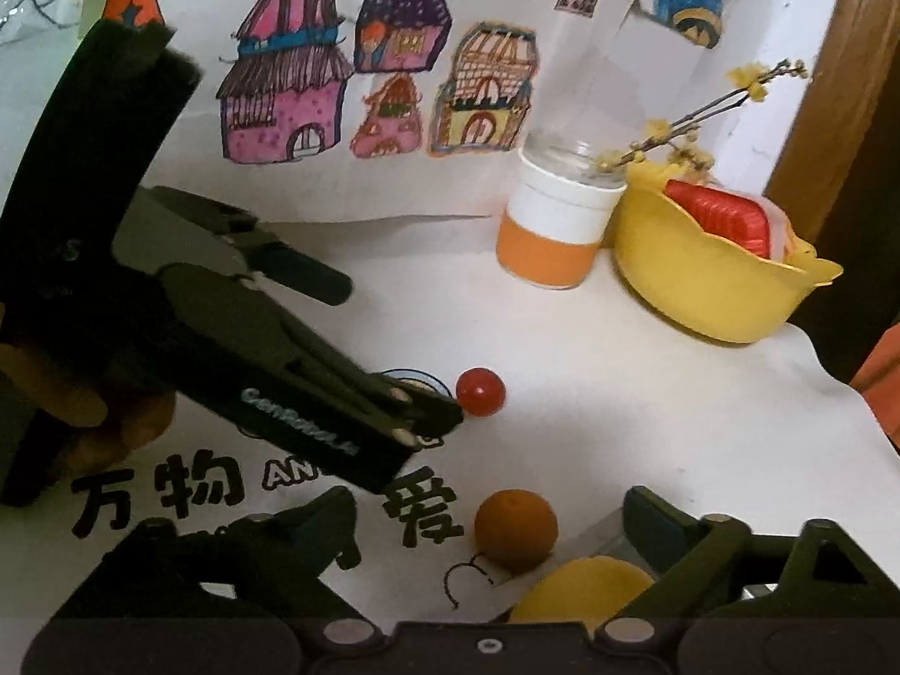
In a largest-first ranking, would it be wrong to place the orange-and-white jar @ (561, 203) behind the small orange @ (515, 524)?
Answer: Yes.
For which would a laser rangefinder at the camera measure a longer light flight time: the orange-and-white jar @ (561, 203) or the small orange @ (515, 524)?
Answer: The orange-and-white jar.
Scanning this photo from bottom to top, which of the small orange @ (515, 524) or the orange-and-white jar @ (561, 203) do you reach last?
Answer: The orange-and-white jar.
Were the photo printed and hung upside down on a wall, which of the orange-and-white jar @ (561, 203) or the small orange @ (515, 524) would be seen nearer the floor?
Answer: The orange-and-white jar.
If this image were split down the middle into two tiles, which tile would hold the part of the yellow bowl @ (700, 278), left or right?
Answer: Right.
